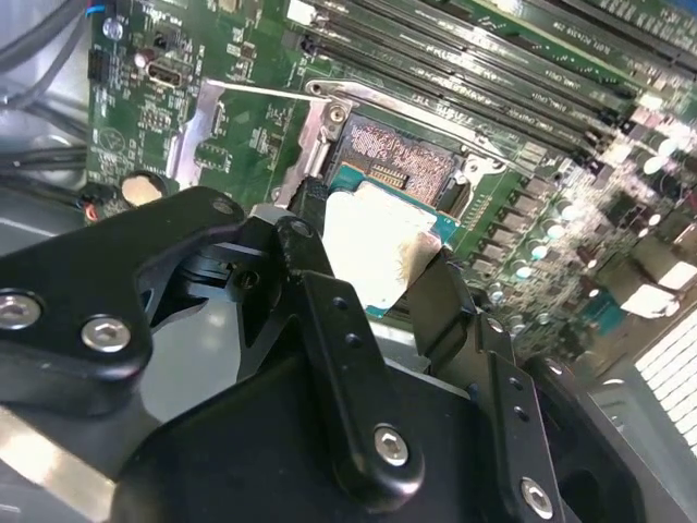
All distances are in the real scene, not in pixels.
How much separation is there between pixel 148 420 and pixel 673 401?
245 millimetres

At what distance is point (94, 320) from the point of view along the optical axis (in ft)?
0.201

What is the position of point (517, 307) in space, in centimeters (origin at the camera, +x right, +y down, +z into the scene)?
(10.5, 3.0, 26.4)

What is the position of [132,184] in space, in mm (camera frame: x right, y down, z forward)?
(-107, -37, 215)

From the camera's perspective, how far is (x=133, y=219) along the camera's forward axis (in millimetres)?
84

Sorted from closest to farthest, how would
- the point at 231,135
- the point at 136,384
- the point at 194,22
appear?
the point at 136,384
the point at 194,22
the point at 231,135

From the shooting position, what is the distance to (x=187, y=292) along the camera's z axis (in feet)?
0.324

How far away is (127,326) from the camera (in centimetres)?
6.3

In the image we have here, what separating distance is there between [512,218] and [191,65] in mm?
169

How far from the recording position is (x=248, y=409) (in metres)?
0.064

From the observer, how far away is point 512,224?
223 millimetres

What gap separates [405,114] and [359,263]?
8.5 cm

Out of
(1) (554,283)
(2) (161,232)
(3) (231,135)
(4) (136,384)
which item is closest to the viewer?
(4) (136,384)

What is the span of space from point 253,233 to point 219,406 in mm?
54

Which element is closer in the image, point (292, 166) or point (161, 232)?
point (161, 232)

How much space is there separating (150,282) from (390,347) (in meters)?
0.206

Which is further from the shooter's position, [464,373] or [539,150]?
[539,150]

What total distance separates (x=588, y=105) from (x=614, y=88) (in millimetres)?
11

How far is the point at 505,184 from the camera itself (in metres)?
0.217

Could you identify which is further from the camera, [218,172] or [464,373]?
[218,172]

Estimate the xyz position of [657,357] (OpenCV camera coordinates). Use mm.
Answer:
(164, 52, 225)

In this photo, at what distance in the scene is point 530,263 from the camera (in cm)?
24.3

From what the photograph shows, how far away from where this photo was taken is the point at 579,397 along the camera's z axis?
105 millimetres
